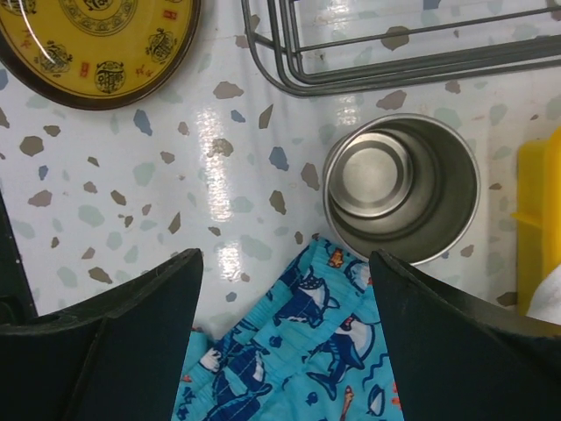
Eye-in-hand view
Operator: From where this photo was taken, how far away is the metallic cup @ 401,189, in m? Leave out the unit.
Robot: 0.251
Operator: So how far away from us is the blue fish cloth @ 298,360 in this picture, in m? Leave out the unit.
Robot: 0.247
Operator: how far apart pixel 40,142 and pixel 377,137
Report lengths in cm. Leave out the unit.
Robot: 24.9
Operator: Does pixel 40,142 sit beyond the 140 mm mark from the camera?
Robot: Yes
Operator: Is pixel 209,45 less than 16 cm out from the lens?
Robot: No
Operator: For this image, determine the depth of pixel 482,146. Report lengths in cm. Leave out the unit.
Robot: 24.5
